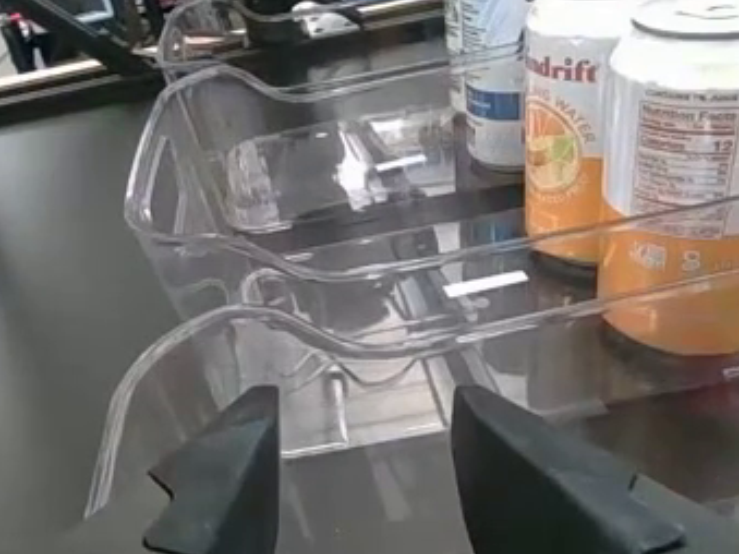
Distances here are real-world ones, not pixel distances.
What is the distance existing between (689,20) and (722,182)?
0.168ft

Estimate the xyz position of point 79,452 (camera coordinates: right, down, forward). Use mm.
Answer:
(-121, 73, 286)

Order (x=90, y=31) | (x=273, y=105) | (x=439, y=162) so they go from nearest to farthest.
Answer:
(x=273, y=105), (x=439, y=162), (x=90, y=31)

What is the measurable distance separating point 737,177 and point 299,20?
52.8 centimetres

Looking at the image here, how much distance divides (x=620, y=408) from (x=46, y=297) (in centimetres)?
30.4

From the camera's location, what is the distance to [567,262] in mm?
345

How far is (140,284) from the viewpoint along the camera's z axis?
39.1cm

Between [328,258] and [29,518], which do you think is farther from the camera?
[328,258]

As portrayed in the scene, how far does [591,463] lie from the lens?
82mm

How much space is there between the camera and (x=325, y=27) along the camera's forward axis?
680 millimetres

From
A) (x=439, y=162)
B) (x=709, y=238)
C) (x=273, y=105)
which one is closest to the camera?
(x=709, y=238)

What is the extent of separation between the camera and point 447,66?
1.326ft

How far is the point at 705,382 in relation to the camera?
27.9cm

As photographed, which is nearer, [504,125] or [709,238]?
[709,238]

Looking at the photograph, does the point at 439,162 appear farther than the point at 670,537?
Yes

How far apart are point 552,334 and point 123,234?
287mm

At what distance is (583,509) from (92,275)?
1.254ft

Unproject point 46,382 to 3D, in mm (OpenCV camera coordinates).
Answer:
(-155, 51, 327)

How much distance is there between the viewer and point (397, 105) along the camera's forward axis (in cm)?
40.5

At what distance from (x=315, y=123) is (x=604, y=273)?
0.185m

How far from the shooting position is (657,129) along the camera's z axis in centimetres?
23.8

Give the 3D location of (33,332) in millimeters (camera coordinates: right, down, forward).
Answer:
(-179, 30, 364)

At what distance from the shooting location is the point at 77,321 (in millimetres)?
367
